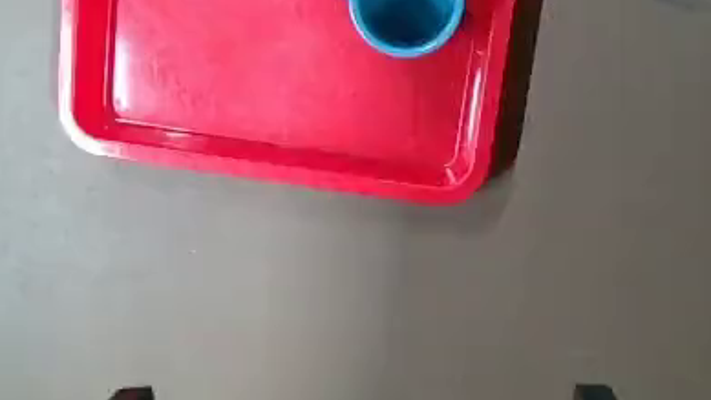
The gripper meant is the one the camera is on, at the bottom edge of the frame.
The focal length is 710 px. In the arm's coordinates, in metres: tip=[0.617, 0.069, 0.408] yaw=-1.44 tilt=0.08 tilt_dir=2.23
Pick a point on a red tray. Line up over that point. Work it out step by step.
Red tray: pixel (214, 57)
Spot straight below the gripper: (437, 133)
Error right in the picture: about -0.174 m
Error up in the picture: about 0.058 m
Picture right, in the arm's axes = (cos(yaw), sin(yaw)) = (cos(-1.44), sin(-1.44)) = (0.130, -0.991)
Picture up, in the arm's axes = (-sin(yaw), cos(yaw)) = (0.991, 0.130)
Move = error right * picture right + error up * picture up = -0.174 * (0.130, -0.991) + 0.058 * (0.991, 0.130) = (0.035, 0.180) m
New position = tip + move = (0.617, 0.069) + (0.035, 0.180) = (0.652, 0.249) m
Distance to move = sqrt(0.035^2 + 0.180^2) = 0.183 m
Lined up already (within 0.02 m)? 0.183 >= 0.02, so no
